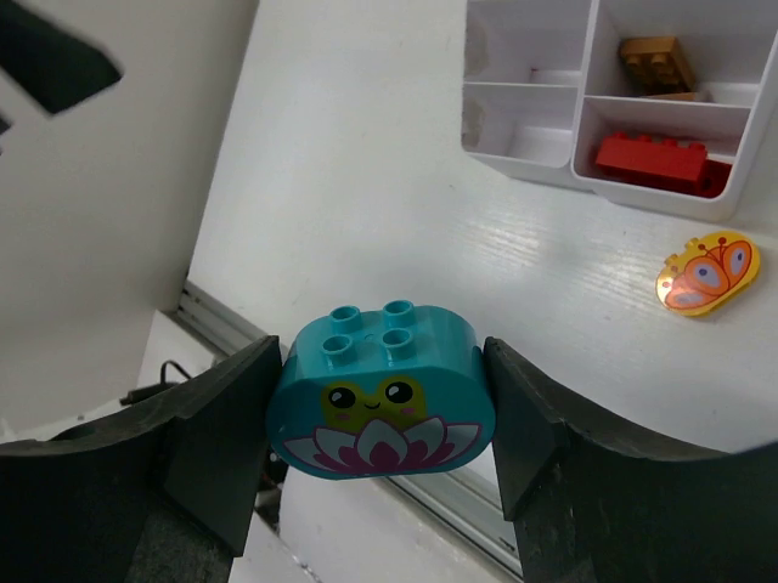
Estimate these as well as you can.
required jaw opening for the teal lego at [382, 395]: 5 centimeters.
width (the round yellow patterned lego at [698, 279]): 4 centimeters.
